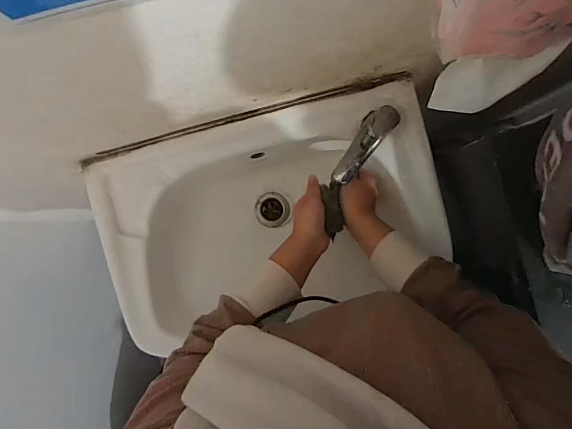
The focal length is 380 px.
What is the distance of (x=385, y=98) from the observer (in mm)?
550

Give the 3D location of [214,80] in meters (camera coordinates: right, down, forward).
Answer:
(-0.077, -0.145, 0.416)

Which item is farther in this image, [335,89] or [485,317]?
[335,89]

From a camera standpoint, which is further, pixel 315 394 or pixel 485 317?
pixel 485 317

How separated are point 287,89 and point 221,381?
363mm

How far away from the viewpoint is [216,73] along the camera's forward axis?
0.399 m

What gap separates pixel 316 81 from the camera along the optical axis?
1.683 feet

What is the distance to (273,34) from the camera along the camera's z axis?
350 millimetres

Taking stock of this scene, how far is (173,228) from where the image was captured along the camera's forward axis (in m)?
0.643

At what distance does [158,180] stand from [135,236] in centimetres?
9.4

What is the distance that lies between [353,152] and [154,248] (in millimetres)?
349

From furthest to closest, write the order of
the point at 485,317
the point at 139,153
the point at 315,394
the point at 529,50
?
the point at 139,153 → the point at 485,317 → the point at 529,50 → the point at 315,394

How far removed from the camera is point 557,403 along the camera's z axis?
0.824ft

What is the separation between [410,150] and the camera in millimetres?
565

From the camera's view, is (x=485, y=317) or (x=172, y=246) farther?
(x=172, y=246)

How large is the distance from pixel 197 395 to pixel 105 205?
377mm

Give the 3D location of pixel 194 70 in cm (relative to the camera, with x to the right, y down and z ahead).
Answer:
(-9.1, -14.3, 38.5)

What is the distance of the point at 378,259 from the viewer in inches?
20.56

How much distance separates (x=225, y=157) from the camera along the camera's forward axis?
66.7 centimetres

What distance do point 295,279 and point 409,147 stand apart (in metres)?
0.259

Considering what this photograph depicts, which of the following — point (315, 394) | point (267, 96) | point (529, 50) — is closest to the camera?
point (315, 394)

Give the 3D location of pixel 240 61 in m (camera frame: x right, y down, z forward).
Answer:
(-0.046, -0.154, 0.388)

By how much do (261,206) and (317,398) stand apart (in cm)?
49.1
